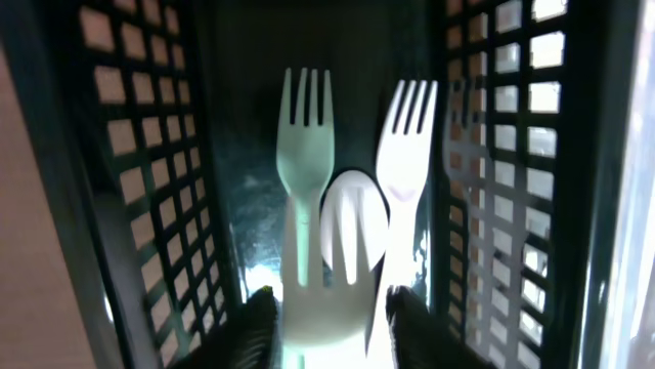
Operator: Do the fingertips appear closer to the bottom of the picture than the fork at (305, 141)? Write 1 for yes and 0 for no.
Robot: 1
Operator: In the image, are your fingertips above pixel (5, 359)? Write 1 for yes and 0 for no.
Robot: 1
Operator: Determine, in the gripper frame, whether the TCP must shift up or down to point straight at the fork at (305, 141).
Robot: up
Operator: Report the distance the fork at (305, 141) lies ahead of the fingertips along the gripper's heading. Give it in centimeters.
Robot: 6.3
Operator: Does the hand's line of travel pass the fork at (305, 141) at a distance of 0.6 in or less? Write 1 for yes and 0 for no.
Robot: 0
